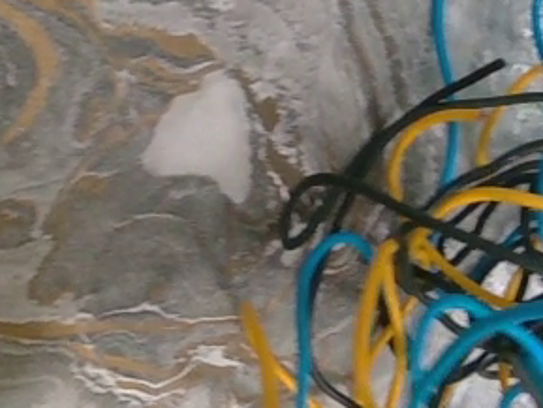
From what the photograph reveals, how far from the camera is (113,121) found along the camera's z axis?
0.098 metres

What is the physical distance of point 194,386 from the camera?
121mm

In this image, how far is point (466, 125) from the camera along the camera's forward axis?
0.510 ft

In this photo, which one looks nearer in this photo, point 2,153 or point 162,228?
point 2,153

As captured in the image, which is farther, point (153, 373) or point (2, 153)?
point (153, 373)

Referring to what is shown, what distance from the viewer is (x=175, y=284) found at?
4.44 inches

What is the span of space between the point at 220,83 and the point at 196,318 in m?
0.037

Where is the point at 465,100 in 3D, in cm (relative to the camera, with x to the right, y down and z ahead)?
(3.6, -2.0, 14.4)

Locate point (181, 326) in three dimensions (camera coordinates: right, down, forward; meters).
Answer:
(-0.014, 0.019, 0.116)

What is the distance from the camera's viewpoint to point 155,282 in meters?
0.110

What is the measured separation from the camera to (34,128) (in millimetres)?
90

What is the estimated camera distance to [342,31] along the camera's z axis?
0.124 metres

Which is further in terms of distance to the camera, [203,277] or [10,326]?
[203,277]

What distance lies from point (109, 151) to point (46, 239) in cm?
1.5

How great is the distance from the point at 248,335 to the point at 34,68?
0.060 metres

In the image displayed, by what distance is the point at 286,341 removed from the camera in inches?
5.29

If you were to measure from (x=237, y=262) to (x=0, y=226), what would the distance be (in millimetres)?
42

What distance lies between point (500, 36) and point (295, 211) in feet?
0.210

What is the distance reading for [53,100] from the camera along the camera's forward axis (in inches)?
3.58

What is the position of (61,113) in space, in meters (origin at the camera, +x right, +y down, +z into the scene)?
(-0.027, -0.012, 0.092)

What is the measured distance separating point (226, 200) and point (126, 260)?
19 mm
